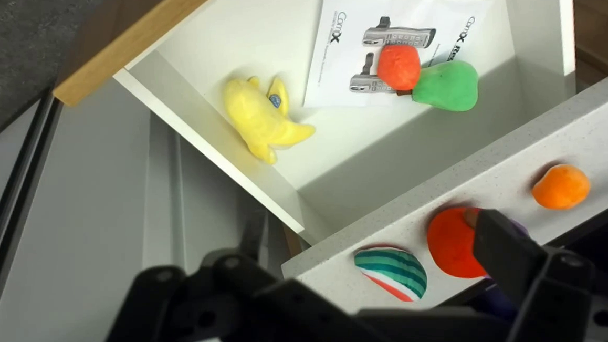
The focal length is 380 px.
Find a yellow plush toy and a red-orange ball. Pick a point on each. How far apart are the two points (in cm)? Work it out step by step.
Yellow plush toy: at (257, 110), depth ≈ 45.8 cm
Red-orange ball: at (399, 66), depth ≈ 47.4 cm
Offset across the image ≈ 18.3 cm
Depth offset = 47.4 - 45.8 = 1.6 cm
Straight-line distance = √(offset across the image² + depth offset²) = √(18.3² + 1.6²) = 18.4 cm
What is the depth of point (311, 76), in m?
0.488
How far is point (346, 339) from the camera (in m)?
0.077
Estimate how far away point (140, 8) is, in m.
0.281
